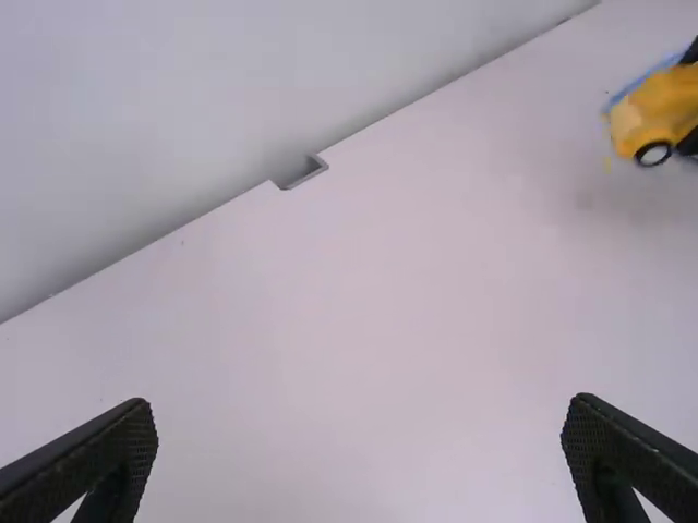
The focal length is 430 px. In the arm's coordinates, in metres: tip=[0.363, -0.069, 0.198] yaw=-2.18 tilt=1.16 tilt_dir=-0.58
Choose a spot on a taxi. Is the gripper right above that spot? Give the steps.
Taxi: pixel (653, 118)
Where the gripper would land: below the image
Offset right in the image ≈ 0.225 m
Offset up in the image ≈ 0.265 m
Image right, in the arm's axes = (cos(yaw), sin(yaw)) = (cos(-2.18), sin(-2.18)) = (-0.572, -0.820)
Image up, in the arm's axes = (-sin(yaw), cos(yaw)) = (0.820, -0.572)
Move = offset right * image right + offset up * image up = 0.225 * (-0.572, -0.820) + 0.265 * (0.820, -0.572) = (0.089, -0.336) m
New position = tip + move = (0.363, -0.069) + (0.089, -0.336) = (0.452, -0.405) m
Distance to move = sqrt(0.089^2 + (-0.336)^2) = 0.348 m
Lined up (within 0.02 m)? 0.348 >= 0.02, so no
